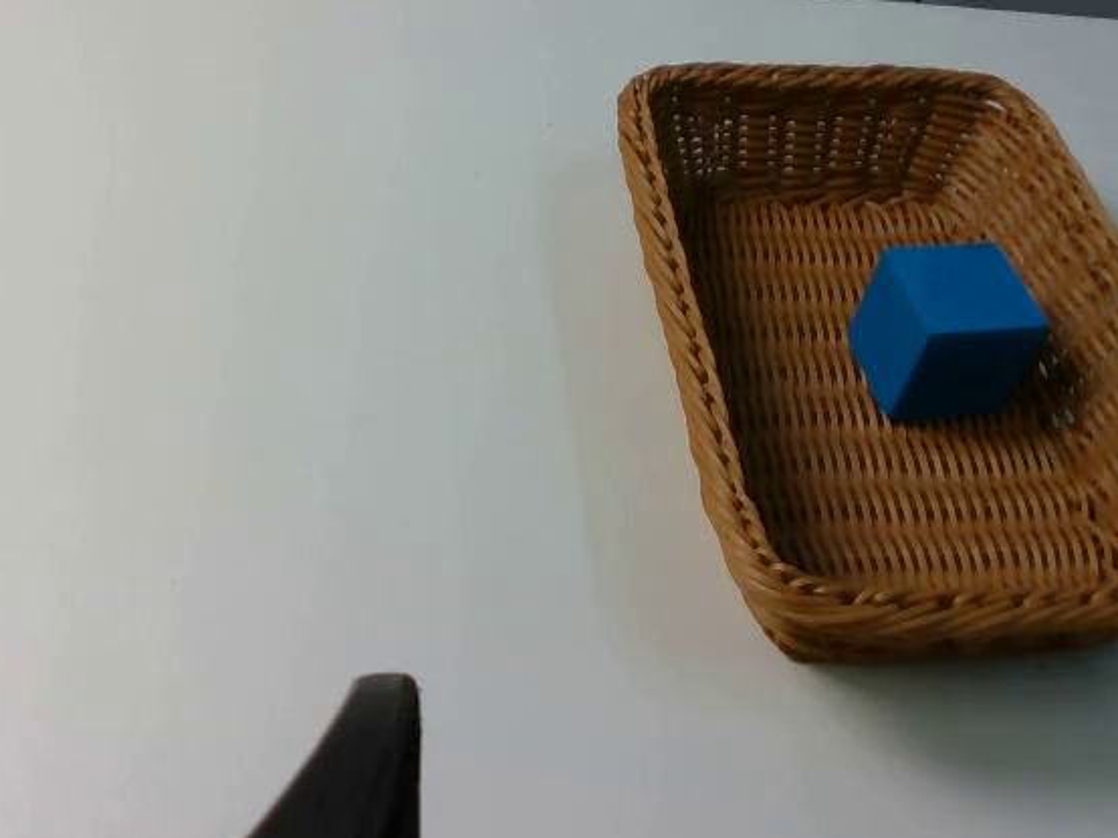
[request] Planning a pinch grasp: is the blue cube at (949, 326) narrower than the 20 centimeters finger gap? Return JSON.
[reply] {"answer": true}
